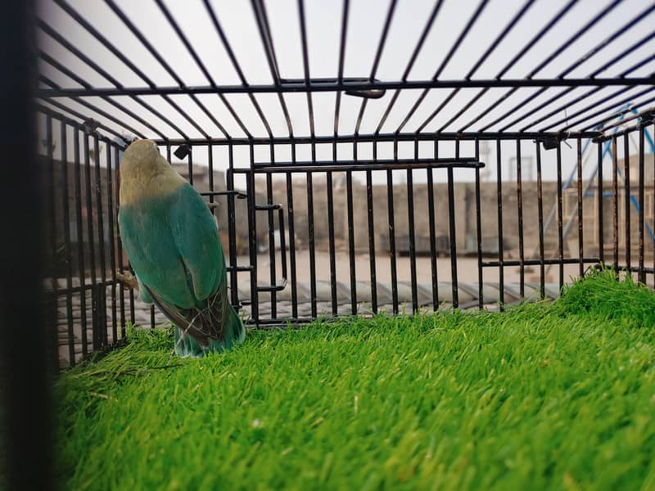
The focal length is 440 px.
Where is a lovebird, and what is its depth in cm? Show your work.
Position in the image: (175, 251)
Endpoints: (133, 143), (216, 351)
Apparent size = √((216 - 133)² + (351 - 143)²) = 224 px
Real size ≈ 12.5 cm
Distance from the camera = focal length · real size / apparent size = 440 · 12.5 / 224 = 24.6 cm
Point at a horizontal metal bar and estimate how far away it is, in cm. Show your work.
Position in the image: (378, 137)
Endpoints: (155, 141), (601, 134)
Apparent size = √((601 - 155)² + (141 - 134)²) = 446 px
Real size ≈ 36.4 cm
Distance from the camera = focal length · real size / apparent size = 440 · 36.4 / 446 = 35.9 cm
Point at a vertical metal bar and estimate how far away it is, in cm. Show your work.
Position in the image: (66, 241)
Endpoints: (61, 121), (71, 364)
Apparent size = √((71 - 61)² + (364 - 121)²) = 243 px
Real size ≈ 14.2 cm
Distance from the camera = focal length · real size / apparent size = 440 · 14.2 / 243 = 25.7 cm
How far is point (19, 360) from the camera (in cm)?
8.9
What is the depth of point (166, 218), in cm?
24.2
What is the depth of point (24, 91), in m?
0.088
